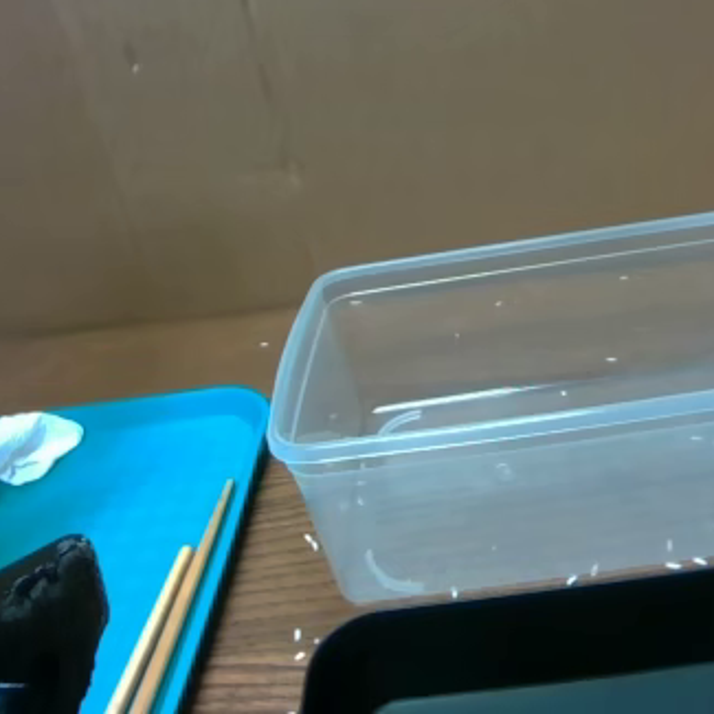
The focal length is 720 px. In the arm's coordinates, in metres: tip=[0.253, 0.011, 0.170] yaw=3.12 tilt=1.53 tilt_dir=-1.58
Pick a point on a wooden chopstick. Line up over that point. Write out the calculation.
Wooden chopstick: at (170, 633)
Spot straight below the gripper: below the picture
Gap right in the picture ≈ -0.150 m
Gap up in the picture ≈ 0.150 m
Picture right, in the arm's axes = (cos(yaw), sin(yaw)) = (cos(3.12), sin(3.12)) = (-1.000, 0.022)
Picture up, in the arm's axes = (-sin(yaw), cos(yaw)) = (-0.022, -1.000)
Move = gap right * picture right + gap up * picture up = -0.150 * (-1.000, 0.022) + 0.150 * (-0.022, -1.000) = (0.147, -0.153) m
Target = tip + move = (0.253, 0.011) + (0.147, -0.153) = (0.400, -0.142) m
Length of the move = sqrt(0.147^2 + (-0.153)^2) = 0.212 m
Lined up before moving (within 0.02 m)? 0.212 >= 0.02, so no
